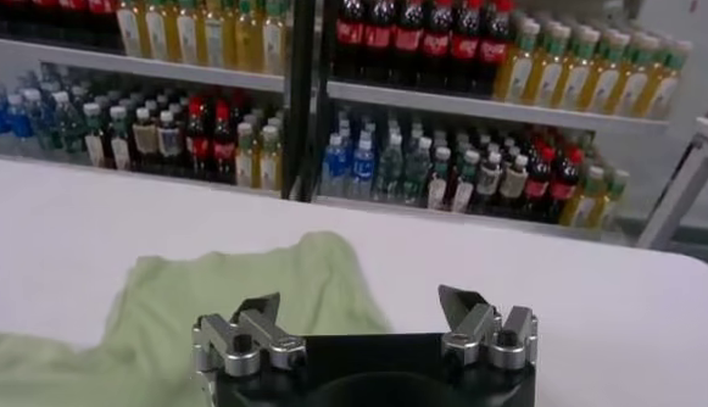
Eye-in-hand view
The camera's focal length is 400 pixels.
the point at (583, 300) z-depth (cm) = 31
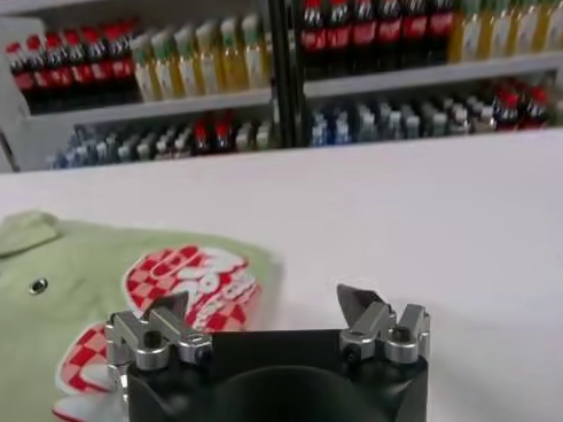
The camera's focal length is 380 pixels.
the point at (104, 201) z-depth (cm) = 57
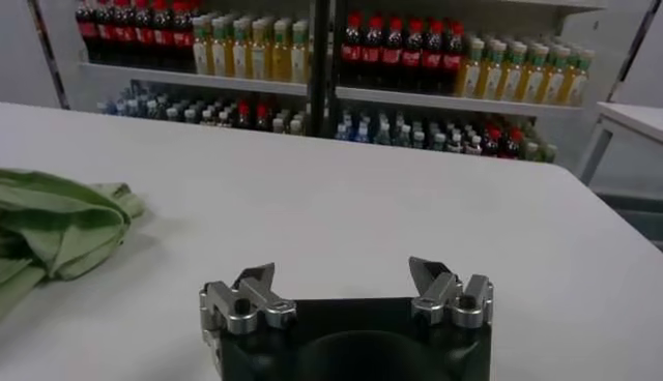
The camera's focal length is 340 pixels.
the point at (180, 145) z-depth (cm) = 54
